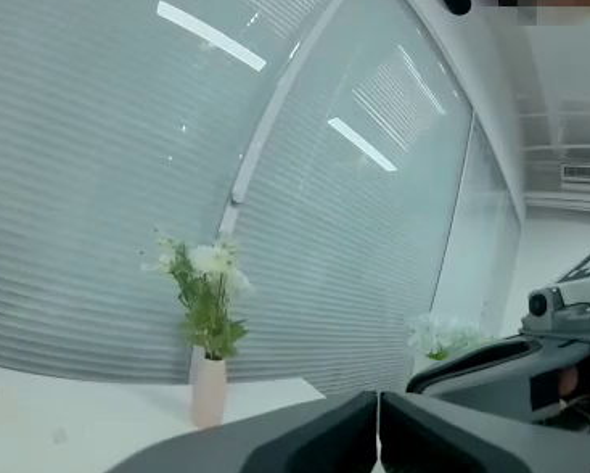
Q: Find the real distance, not the image one, between the slim pink vase near column 208, row 391 and the spot at pixel column 193, row 398. Report lengths in cm.
A: 3 centimetres
Q: Is the spot at pixel column 507, row 126 or is the slim pink vase near column 208, row 391 the farther one from the camera?
A: the spot at pixel column 507, row 126
Q: Of the spot at pixel column 463, row 327 and the spot at pixel column 193, row 398, which sits deeper in the scene?
A: the spot at pixel column 193, row 398
Q: Which one is less deep in the scene, the spot at pixel column 532, row 282 or the spot at pixel column 505, row 163?
A: the spot at pixel column 505, row 163
Q: distance the spot at pixel column 463, row 327 and the spot at pixel column 542, row 129
Report lengths in cm.
A: 337 centimetres
Q: Give the 3D distance separating the spot at pixel column 555, row 156 and the spot at pixel column 505, row 163. Report lengths in cm.
A: 138 centimetres
Q: Are the camera and the spot at pixel column 542, row 129 separated by more than 80 centimetres?
A: yes
Q: In this picture, how far from the camera is the spot at pixel column 555, row 156, in cm?
A: 192 centimetres
